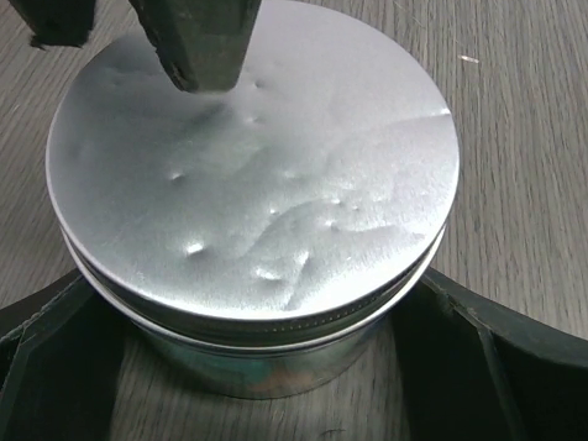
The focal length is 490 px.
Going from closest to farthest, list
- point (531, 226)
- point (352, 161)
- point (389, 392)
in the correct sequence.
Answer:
point (352, 161) < point (389, 392) < point (531, 226)

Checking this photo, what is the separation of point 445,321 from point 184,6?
82mm

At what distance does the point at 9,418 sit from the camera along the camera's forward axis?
0.076 meters

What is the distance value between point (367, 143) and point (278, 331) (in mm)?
39

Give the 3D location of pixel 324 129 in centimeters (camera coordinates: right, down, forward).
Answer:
(0.6, -1.8, 9.5)

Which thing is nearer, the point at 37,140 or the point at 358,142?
the point at 358,142

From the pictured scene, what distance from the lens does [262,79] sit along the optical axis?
10.1 cm

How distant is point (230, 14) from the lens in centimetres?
8.0

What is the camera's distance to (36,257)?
155 millimetres

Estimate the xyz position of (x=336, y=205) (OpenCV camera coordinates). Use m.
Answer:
(0.008, -0.003, 0.087)

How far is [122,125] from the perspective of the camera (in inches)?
3.69

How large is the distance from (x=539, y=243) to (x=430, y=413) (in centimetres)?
7.8

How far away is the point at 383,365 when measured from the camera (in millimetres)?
142

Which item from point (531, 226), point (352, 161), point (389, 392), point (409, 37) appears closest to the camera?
point (352, 161)

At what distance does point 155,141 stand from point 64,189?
1.9 centimetres

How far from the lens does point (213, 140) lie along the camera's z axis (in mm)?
93

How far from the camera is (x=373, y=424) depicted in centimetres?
13.3

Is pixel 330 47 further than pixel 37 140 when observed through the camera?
No

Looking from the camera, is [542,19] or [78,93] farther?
[542,19]

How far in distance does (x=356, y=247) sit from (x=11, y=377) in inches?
2.37

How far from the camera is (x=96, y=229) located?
0.082m

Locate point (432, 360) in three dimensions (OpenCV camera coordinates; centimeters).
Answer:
(3.2, 3.2, 11.5)
